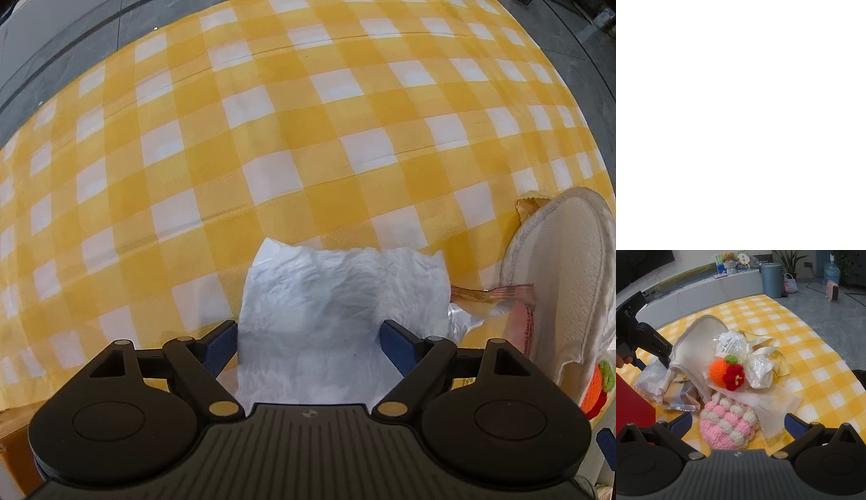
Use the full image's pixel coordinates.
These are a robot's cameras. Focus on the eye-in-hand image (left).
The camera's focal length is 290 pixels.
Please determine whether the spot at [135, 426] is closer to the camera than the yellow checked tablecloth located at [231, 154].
yes
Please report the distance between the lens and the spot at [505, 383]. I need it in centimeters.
approx. 6.3 cm
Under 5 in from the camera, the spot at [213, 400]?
yes
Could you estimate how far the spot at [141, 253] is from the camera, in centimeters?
approx. 21.6 cm
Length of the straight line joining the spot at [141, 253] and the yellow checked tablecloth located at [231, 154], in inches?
approx. 4.5 in
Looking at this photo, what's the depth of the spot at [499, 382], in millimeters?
approx. 64 mm
